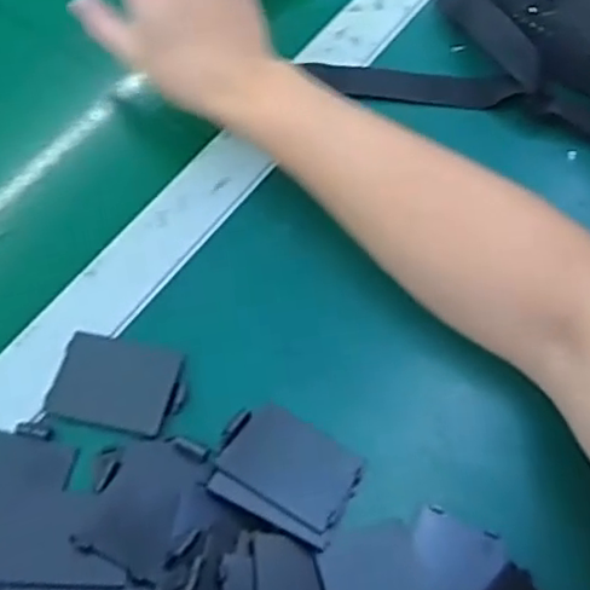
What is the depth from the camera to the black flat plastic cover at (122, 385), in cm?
39.2
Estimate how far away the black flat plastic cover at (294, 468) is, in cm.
37.4
